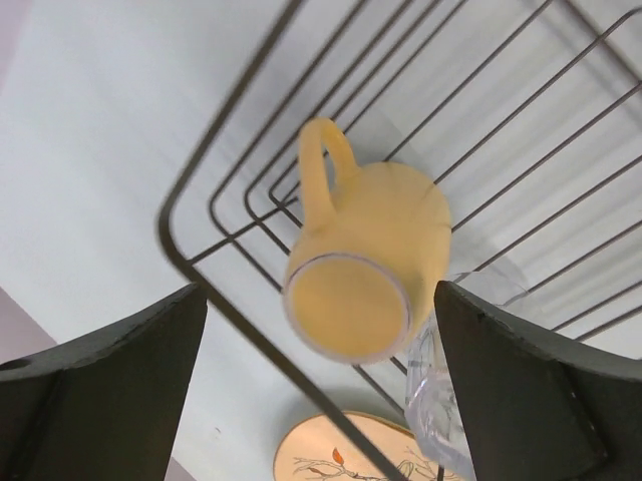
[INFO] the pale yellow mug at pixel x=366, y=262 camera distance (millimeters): 152
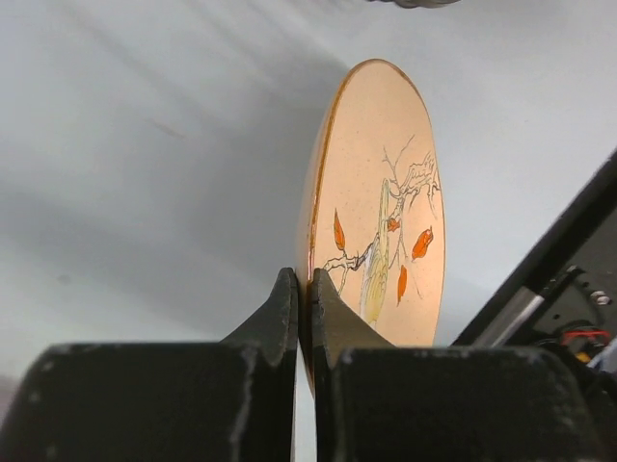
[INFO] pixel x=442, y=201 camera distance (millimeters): 309
